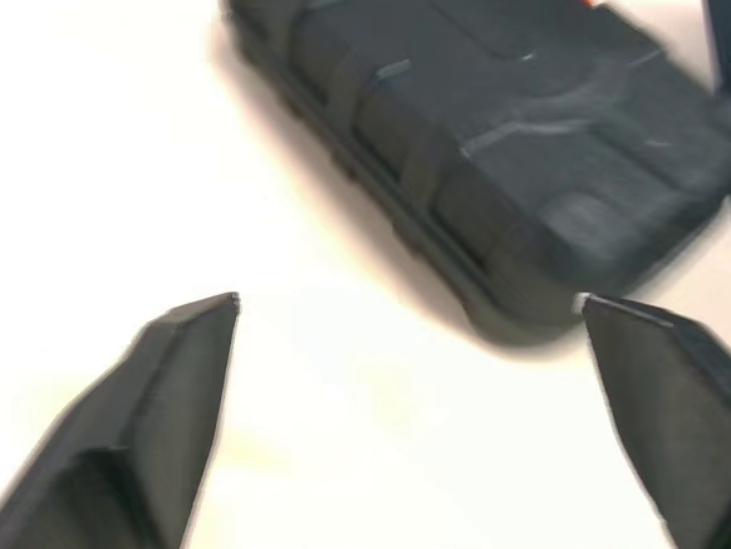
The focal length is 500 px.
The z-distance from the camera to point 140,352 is 71 mm.
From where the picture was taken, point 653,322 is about 77 mm away.
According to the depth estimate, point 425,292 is 198 mm from the camera.
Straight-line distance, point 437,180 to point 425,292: 45 mm.
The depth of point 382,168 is 200 mm.
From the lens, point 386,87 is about 188 mm away.
